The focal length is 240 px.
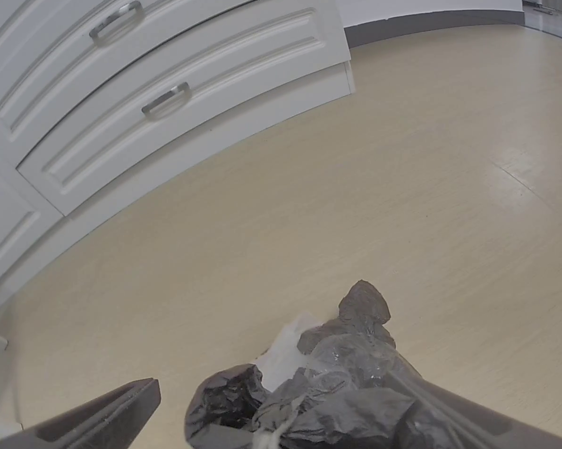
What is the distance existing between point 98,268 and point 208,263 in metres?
0.305

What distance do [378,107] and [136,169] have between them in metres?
0.552

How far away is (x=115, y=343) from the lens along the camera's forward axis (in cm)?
27.3

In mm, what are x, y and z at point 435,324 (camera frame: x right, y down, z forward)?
(133, 80, 177)

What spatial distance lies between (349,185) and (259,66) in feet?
1.083

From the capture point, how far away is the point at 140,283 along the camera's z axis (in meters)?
0.341

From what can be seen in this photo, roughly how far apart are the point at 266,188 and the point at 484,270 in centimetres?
31.1

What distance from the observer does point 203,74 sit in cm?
44.3

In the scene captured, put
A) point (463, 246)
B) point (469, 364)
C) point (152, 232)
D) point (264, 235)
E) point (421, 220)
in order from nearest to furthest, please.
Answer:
1. point (469, 364)
2. point (463, 246)
3. point (421, 220)
4. point (264, 235)
5. point (152, 232)

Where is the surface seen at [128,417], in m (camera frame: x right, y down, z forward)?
(-0.050, 0.061, 0.055)

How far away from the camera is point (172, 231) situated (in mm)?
407

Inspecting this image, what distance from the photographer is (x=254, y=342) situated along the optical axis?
0.219 meters

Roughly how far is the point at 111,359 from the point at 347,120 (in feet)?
1.859

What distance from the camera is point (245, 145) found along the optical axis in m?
0.537

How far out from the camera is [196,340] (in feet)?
0.786

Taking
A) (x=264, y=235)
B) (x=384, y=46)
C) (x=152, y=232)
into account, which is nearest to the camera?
(x=264, y=235)

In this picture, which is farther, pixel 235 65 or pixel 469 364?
pixel 235 65

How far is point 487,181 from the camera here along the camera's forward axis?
25.8cm

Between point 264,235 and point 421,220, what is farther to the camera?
point 264,235

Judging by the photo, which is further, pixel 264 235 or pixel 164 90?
pixel 164 90

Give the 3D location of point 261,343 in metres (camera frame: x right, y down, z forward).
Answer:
(-0.018, 0.113, 0.216)

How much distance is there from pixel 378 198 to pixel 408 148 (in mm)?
123

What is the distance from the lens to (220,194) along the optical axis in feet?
1.416
